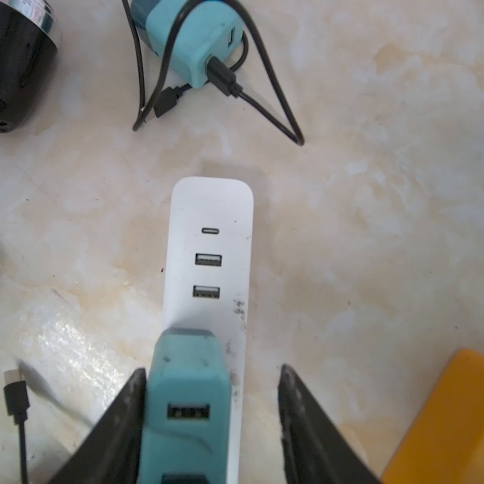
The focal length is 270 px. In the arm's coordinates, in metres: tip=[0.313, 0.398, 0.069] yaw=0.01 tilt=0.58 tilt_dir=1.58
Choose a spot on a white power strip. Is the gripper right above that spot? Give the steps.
White power strip: at (212, 204)
Spot straight below the gripper: (214, 386)
Error right in the picture ≈ -0.001 m
Error up in the picture ≈ 0.067 m
Picture right, in the arm's axes = (cos(yaw), sin(yaw)) = (cos(0.01), sin(0.01)) = (1.000, 0.010)
Picture up, in the arm's axes = (-sin(yaw), cos(yaw)) = (-0.010, 1.000)
Move = error right × picture right + error up × picture up = -0.001 × (1.000, 0.010) + 0.067 × (-0.010, 1.000) = (-0.002, 0.067) m
Goal = tip + move = (0.313, 0.398) + (-0.002, 0.067) = (0.311, 0.465) m
Length of the move = √((-0.002)² + 0.067²) = 0.067 m
Lined up (within 0.02 m)? 0.067 ≥ 0.02, so no
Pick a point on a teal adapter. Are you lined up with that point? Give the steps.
Teal adapter: at (170, 442)
Spot straight below the gripper: (214, 386)
Error right in the picture ≈ -0.012 m
Error up in the picture ≈ -0.006 m
Picture right, in the arm's axes = (cos(yaw), sin(yaw)) = (cos(0.01), sin(0.01)) = (1.000, 0.010)
Picture up, in the arm's axes = (-sin(yaw), cos(yaw)) = (-0.010, 1.000)
Move = error right × picture right + error up × picture up = -0.012 × (1.000, 0.010) + (-0.006) × (-0.010, 1.000) = (-0.012, -0.006) m
Goal = tip + move = (0.313, 0.398) + (-0.012, -0.006) = (0.301, 0.392) m
Length of the move = √((-0.012)² + (-0.006)²) = 0.013 m
Lined up (within 0.02 m)? 0.013 < 0.02, so yes
